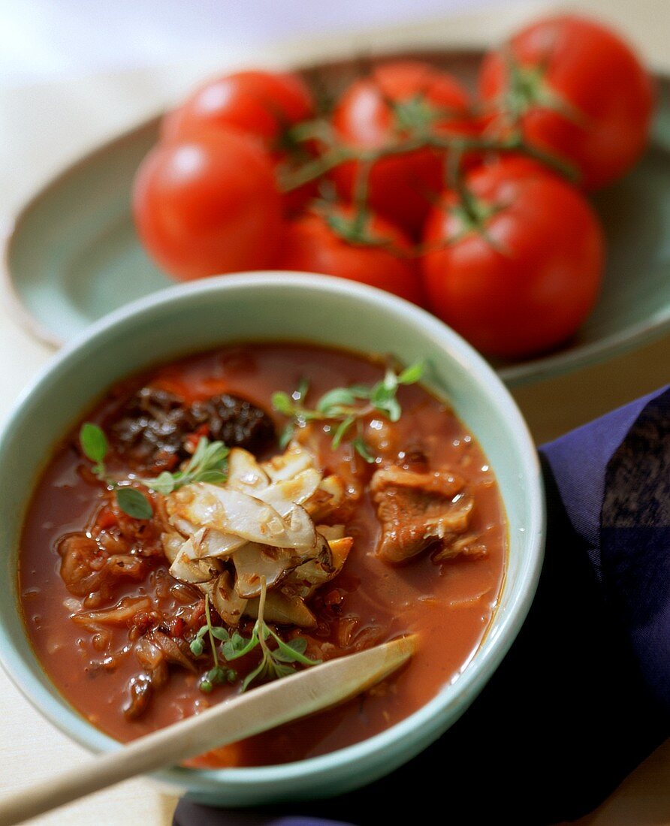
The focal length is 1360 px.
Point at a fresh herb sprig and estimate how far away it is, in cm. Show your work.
Position in the image: (348, 405)
Edges: (283, 430), (422, 374)
Size in pixels = sqrt((422 - 283)^2 + (430 - 374)^2) = 150 px
Actual size ≈ 4.1 cm
Distance = focal length * actual size / size in pixels = 1360 * 4.1 / 150 = 37.2 cm
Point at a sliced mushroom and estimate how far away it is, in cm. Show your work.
Position in the image: (242, 515)
Edges: (171, 495), (313, 535)
Size in pixels = sqrt((313 - 171)^2 + (535 - 495)^2) = 148 px
Actual size ≈ 3.6 cm
Distance = focal length * actual size / size in pixels = 1360 * 3.6 / 148 = 33.1 cm
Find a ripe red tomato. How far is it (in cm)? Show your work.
Position in the image: (513, 259)
Edges: (503, 355), (524, 164)
Size in pixels = sqrt((524 - 503)^2 + (355 - 164)^2) = 192 px
Actual size ≈ 6.3 cm
Distance = focal length * actual size / size in pixels = 1360 * 6.3 / 192 = 44.6 cm
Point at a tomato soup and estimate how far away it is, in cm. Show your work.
Position in the image: (363, 535)
Edges: (22, 591), (498, 498)
Size in pixels = sqrt((498 - 22)^2 + (591 - 498)^2) = 485 px
Actual size ≈ 12.5 cm
Distance = focal length * actual size / size in pixels = 1360 * 12.5 / 485 = 35.1 cm
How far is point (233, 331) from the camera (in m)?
0.396
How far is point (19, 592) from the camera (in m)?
0.346
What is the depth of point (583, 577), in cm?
35.6
